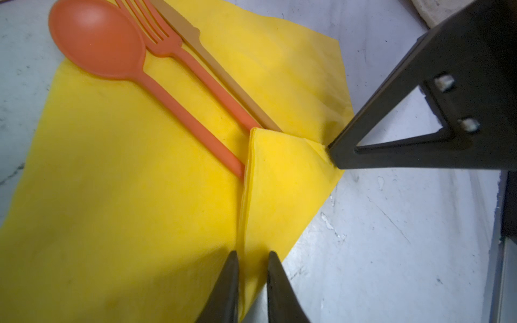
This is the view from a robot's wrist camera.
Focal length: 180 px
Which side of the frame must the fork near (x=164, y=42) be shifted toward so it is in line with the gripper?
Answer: right
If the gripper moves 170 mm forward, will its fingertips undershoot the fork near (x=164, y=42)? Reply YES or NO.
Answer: NO
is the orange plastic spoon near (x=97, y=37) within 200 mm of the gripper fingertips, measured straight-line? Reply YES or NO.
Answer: YES
